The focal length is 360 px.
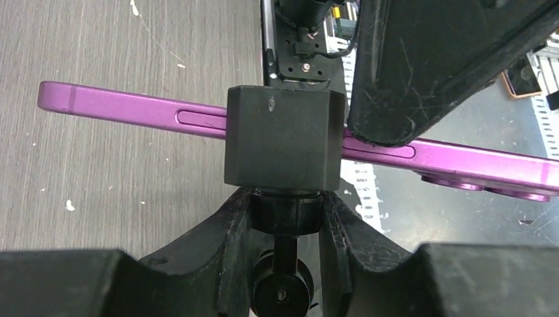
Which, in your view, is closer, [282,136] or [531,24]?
[531,24]

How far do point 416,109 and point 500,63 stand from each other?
17 mm

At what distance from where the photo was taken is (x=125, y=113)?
4.04 inches

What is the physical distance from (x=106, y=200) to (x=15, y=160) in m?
0.086

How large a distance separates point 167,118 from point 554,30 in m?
0.092

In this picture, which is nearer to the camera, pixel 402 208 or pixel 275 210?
pixel 275 210

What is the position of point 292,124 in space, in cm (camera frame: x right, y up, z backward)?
(0.3, 0.8, -8.7)

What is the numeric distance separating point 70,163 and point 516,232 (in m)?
0.564

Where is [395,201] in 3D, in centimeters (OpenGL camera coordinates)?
(14.6, -5.4, -44.9)

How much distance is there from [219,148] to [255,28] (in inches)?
6.70

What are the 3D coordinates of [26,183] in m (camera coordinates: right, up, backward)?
(-0.229, -0.022, -0.332)

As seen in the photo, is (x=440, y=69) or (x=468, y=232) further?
(x=468, y=232)

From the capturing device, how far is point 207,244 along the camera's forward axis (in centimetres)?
8.5

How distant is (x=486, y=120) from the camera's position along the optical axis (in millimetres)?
541

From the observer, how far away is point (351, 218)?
0.102 m

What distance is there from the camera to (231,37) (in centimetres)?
44.3

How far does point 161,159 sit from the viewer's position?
376mm

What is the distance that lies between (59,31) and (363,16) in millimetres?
409

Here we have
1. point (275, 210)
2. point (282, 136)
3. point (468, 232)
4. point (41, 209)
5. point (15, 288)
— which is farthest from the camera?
point (468, 232)

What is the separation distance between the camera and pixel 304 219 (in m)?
0.108

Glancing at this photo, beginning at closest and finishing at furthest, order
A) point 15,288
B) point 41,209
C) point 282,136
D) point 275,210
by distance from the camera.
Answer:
point 15,288
point 282,136
point 275,210
point 41,209

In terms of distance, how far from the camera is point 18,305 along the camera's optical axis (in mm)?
32

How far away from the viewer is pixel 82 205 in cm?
34.1
